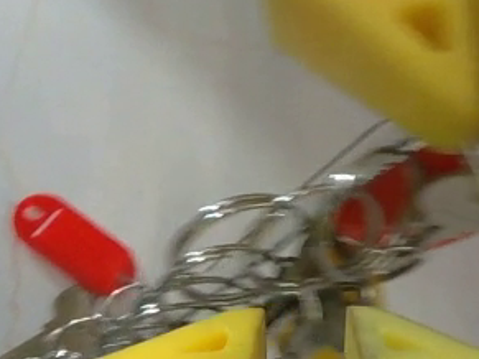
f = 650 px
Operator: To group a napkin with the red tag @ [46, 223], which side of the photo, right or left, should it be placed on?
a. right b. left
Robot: b
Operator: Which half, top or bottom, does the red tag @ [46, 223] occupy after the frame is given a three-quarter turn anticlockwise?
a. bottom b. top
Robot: b
